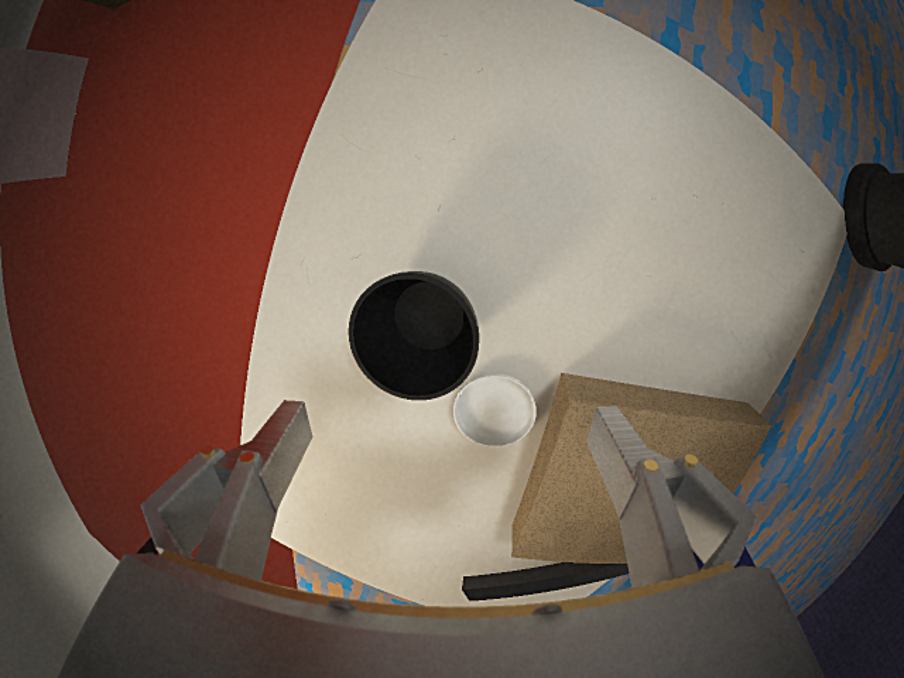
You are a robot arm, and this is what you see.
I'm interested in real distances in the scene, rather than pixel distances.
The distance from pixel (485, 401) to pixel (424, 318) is 67 millimeters.
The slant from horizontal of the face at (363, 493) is 0 deg.
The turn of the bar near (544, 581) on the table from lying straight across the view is 19 deg.
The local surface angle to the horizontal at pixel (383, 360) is 80 deg.
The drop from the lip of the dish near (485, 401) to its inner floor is 7 millimeters.
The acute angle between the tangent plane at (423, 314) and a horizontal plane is 0 deg.
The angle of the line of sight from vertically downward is 20 deg.
